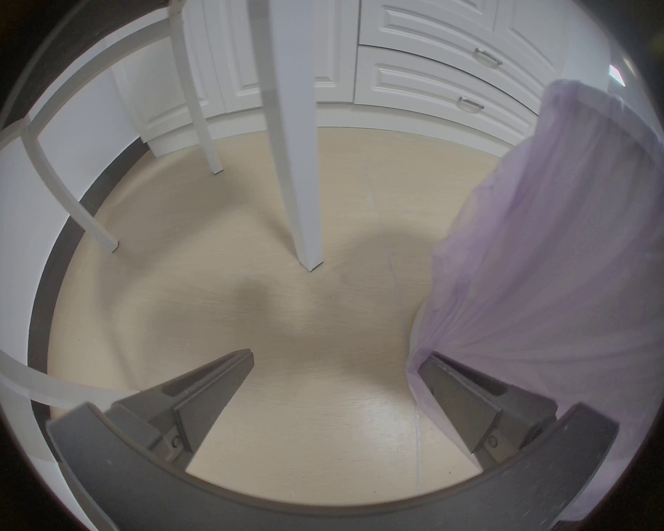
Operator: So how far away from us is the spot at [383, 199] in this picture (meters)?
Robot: 0.320 meters
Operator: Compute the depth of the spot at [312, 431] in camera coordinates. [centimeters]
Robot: 14.8 centimeters
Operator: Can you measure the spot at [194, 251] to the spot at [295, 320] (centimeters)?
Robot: 21.3 centimeters
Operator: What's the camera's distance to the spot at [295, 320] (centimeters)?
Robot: 20.9 centimeters
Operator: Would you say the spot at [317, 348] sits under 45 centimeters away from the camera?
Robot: yes
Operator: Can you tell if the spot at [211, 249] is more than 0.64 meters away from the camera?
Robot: no
